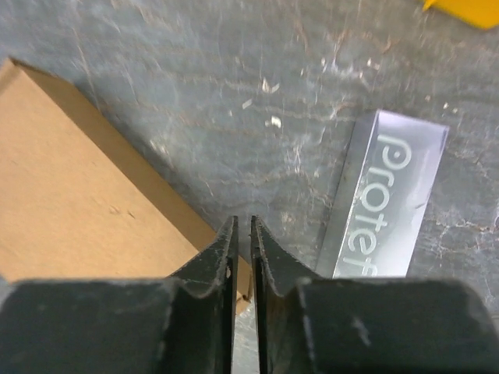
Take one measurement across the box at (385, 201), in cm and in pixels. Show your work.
True size ≈ 5.2 cm
Opposite edges: (338, 188), (424, 212)
Apparent size = √((424 − 338)² + (212 − 188)²) = 89 px
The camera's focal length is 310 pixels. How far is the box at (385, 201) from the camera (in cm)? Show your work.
Distance = focal length × true size ÷ apparent size = 310 × 5.2 ÷ 89 = 18.1 cm
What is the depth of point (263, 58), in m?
0.207
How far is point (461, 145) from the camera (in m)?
0.210
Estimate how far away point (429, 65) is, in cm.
20.6
